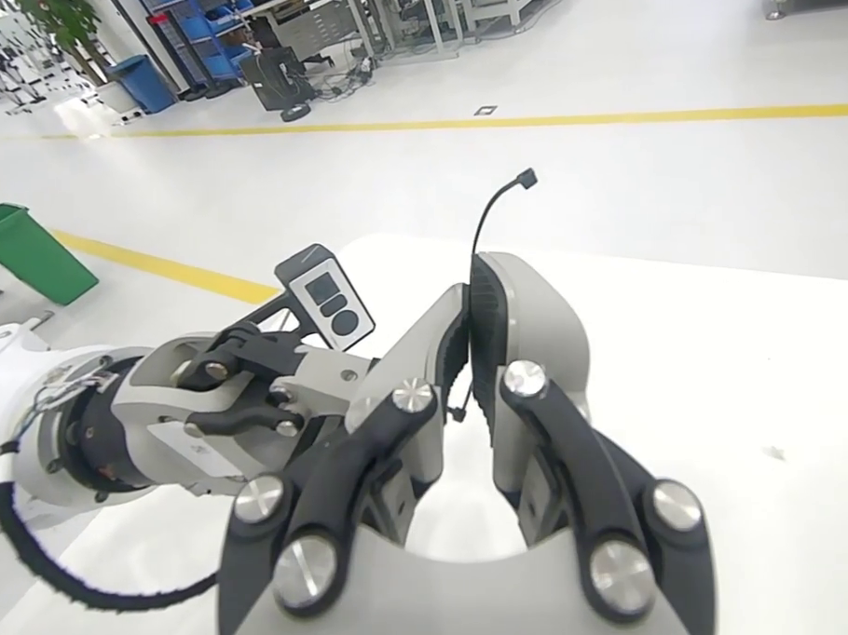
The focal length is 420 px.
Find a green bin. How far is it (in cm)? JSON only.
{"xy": [26, 251], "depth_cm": 200.5}
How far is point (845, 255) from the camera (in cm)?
118.9
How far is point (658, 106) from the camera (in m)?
2.05
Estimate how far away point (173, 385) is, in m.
0.17
